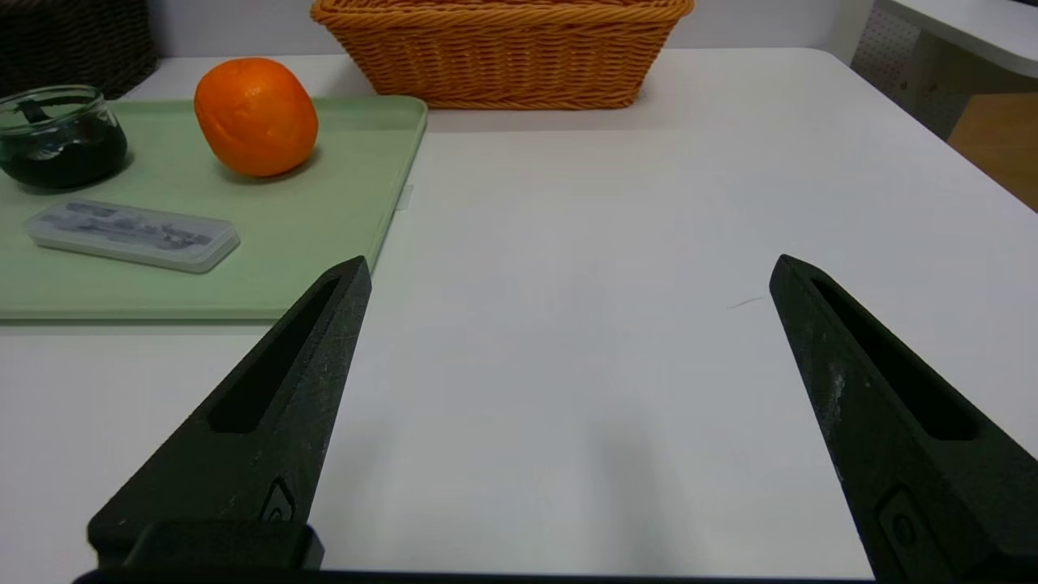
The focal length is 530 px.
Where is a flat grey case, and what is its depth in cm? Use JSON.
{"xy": [133, 234], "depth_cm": 30.2}
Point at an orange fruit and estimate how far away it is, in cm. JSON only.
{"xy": [256, 117], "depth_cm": 33.0}
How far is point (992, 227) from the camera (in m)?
0.31
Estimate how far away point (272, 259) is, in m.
0.30
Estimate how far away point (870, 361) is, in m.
0.08
